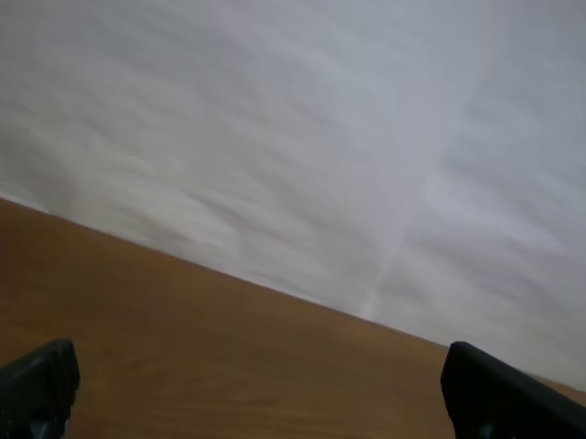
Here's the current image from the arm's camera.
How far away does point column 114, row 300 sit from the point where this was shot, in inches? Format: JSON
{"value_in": 18.6}
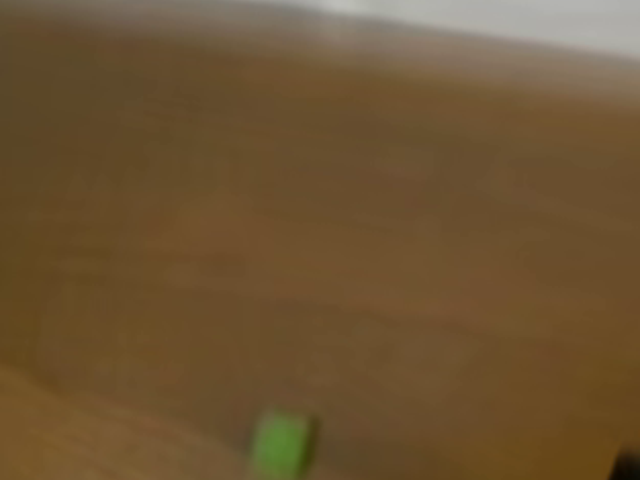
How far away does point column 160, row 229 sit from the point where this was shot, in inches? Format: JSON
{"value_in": 18.9}
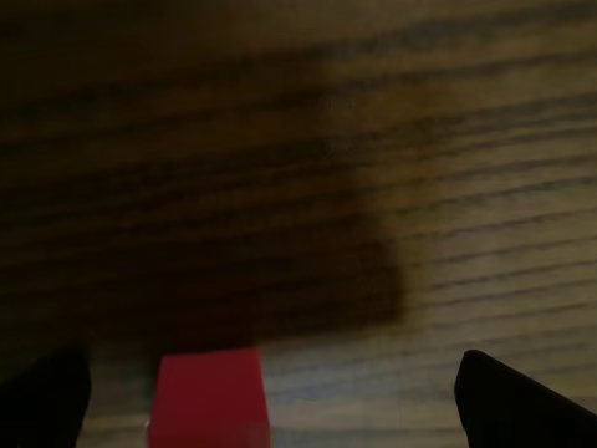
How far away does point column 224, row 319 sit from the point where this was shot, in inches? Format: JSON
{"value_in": 4.2}
